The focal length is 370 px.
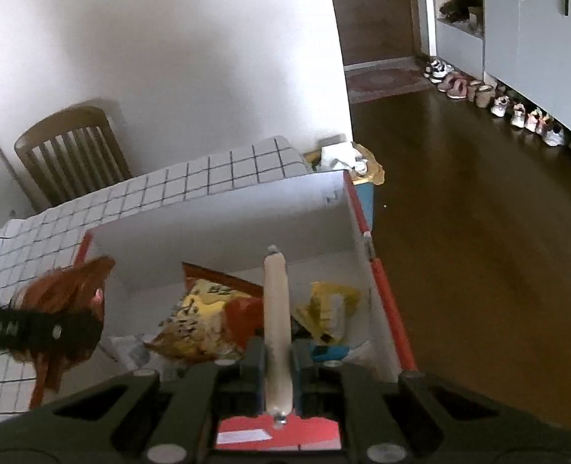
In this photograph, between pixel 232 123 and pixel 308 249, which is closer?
pixel 308 249

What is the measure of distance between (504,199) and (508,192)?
0.060 meters

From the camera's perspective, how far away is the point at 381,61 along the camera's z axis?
2699 millimetres

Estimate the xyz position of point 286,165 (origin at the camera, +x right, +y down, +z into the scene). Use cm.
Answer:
(0.1, -9.9, 55.2)

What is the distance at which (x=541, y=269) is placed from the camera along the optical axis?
3.784ft

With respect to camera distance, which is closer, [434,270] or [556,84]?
[434,270]

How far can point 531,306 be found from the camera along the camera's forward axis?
1059mm

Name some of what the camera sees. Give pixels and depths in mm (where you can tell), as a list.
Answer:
- brown packet [70,290]
- pale sausage stick [275,319]: 131 mm

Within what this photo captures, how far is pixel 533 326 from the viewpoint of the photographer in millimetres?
1008

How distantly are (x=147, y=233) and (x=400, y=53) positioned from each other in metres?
2.938

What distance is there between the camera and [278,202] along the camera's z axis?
35.8 centimetres

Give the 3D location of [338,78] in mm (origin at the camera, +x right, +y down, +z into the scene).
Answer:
(183, -534, 1211)

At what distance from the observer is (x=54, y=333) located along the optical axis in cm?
15.1

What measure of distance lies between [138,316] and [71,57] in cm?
102.3

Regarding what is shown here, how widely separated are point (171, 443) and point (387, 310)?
191 millimetres

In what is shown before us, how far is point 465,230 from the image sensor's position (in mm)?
1368

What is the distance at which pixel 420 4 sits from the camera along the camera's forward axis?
7.638 ft

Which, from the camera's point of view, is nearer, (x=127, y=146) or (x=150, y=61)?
(x=150, y=61)
